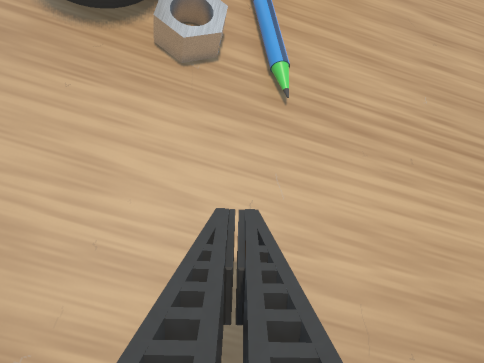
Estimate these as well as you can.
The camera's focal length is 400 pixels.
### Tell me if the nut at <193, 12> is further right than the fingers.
No.

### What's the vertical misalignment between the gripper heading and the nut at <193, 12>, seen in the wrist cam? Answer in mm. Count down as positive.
-72

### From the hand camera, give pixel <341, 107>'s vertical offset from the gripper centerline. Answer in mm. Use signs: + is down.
-26

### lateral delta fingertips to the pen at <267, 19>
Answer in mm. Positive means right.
+15

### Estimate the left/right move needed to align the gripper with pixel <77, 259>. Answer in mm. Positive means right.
-58

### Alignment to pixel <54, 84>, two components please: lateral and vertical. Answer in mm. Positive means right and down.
[-81, -40]

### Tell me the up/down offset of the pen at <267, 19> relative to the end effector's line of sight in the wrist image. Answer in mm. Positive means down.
-69

